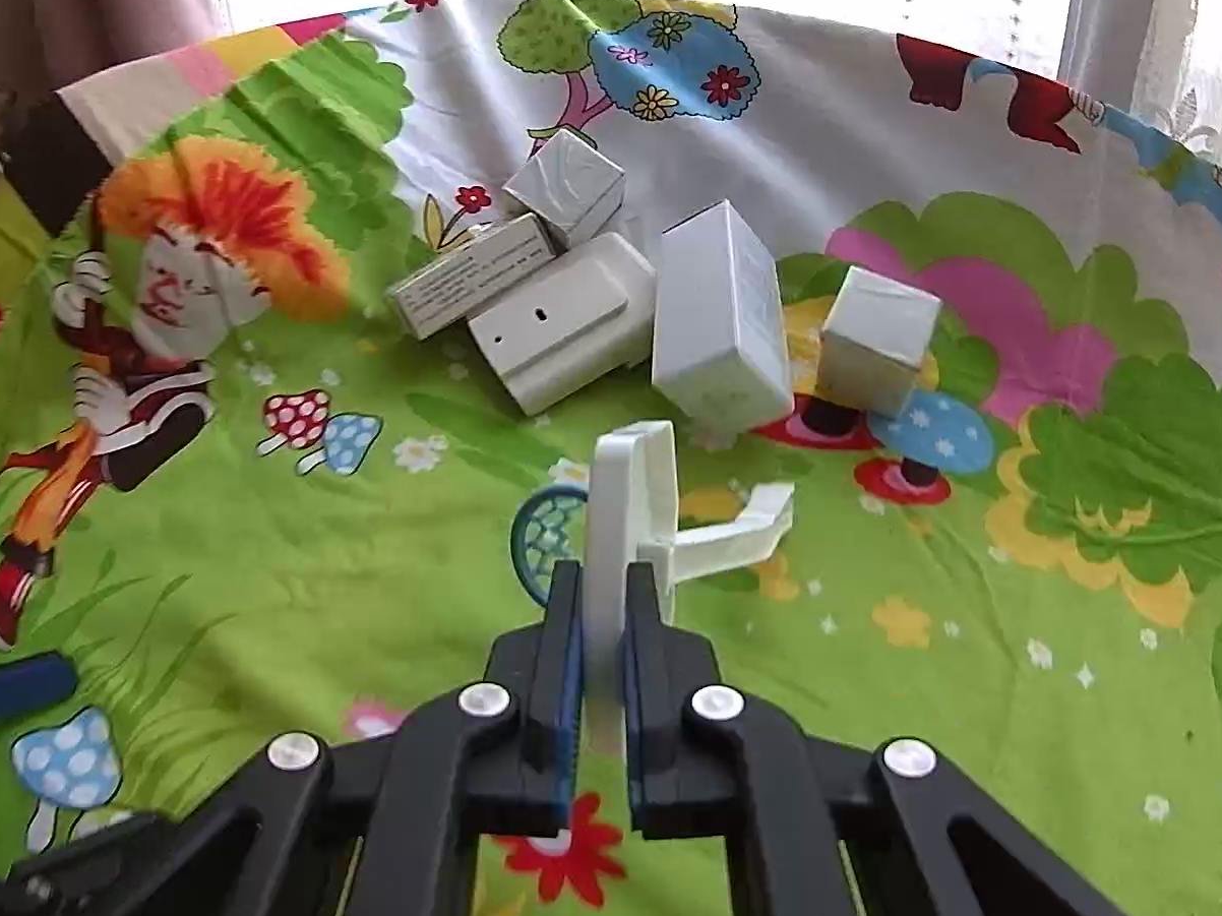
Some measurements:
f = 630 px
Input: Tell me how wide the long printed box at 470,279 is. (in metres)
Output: That'd be about 0.028 metres.
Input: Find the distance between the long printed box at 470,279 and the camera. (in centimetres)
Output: Estimated at 26.1 centimetres.
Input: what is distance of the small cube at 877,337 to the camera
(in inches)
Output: The small cube at 877,337 sits about 8.3 inches away.
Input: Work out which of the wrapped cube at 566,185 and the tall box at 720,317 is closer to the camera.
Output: The closer one is the tall box.
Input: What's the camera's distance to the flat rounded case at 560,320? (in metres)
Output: 0.256 metres, roughly.
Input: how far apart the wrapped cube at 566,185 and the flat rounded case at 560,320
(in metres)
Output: Close to 0.067 metres.
